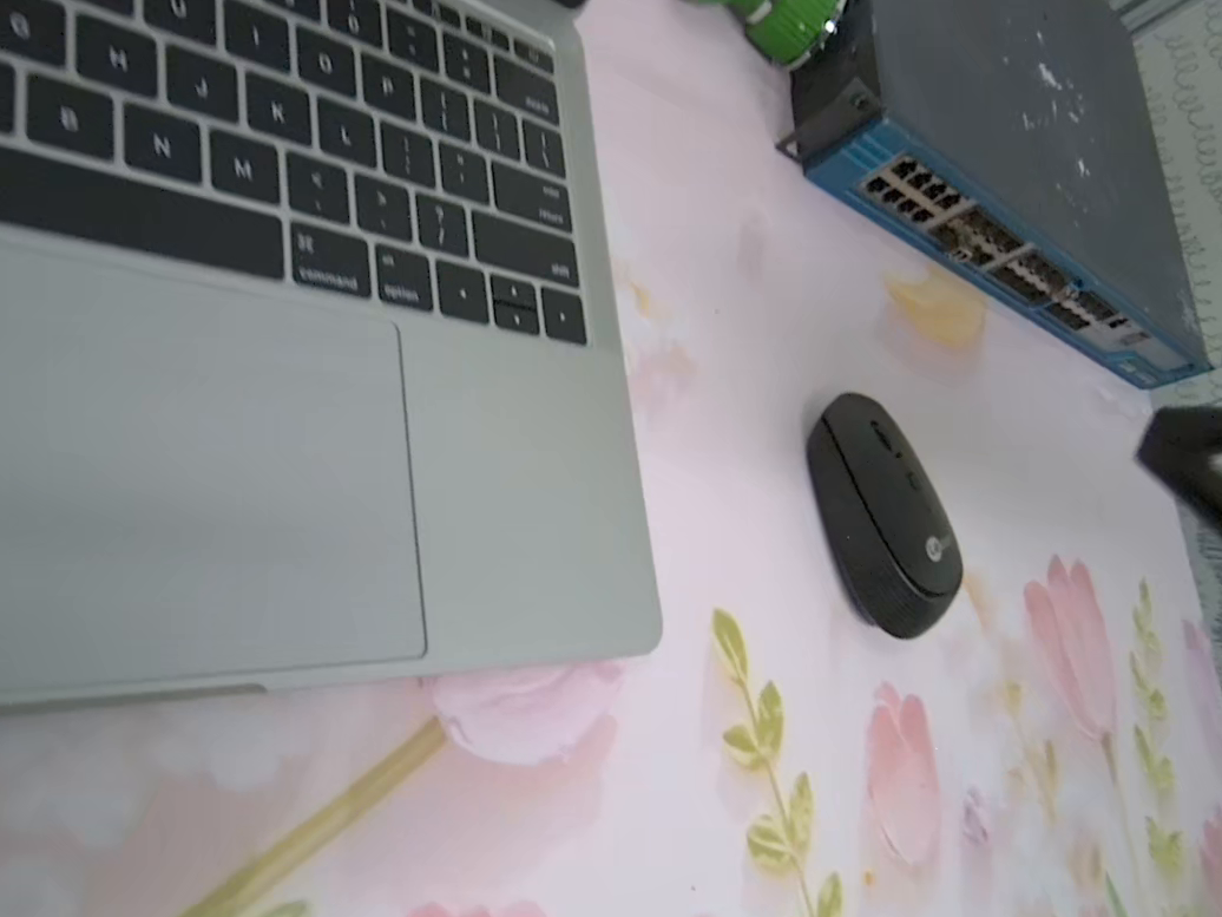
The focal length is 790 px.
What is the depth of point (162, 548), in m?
0.171
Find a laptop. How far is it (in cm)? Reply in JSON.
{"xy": [14, 315], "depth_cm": 16.3}
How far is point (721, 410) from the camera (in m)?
0.307
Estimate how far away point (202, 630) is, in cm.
17.2
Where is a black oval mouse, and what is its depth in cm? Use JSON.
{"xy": [887, 528], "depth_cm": 31.3}
